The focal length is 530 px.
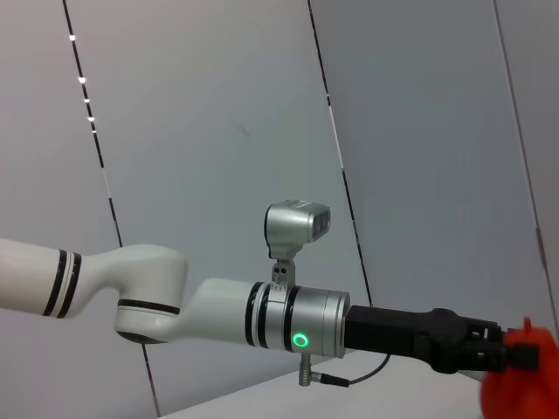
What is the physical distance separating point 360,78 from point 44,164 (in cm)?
50.6

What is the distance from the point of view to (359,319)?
46.0cm

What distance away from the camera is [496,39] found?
1.950 feet

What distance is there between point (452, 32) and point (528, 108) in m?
0.145

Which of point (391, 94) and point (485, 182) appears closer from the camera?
point (485, 182)

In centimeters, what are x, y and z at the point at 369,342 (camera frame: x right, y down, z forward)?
(7.3, 11.4, 45.8)

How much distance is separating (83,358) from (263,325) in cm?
46.7

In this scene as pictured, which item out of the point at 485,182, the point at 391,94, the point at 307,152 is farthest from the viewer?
the point at 307,152

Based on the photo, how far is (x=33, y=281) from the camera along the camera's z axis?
0.459 metres

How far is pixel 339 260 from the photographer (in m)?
0.962

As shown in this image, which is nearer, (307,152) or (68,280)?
(68,280)

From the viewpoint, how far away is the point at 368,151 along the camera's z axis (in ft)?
2.898

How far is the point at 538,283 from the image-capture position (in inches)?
24.19

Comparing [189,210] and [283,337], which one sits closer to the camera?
[283,337]

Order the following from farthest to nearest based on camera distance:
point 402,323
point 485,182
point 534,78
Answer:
point 485,182
point 534,78
point 402,323

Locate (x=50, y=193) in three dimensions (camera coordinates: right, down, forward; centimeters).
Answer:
(-35.1, -2.6, 79.7)

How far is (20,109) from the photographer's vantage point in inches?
30.92

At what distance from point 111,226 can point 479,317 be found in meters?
0.556

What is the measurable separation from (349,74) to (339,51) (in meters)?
0.048

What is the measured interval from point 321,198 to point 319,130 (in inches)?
4.85

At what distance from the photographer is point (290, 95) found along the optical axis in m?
0.935

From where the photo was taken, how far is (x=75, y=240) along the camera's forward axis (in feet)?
2.655

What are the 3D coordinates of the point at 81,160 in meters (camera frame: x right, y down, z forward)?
(-0.311, -0.077, 0.813)
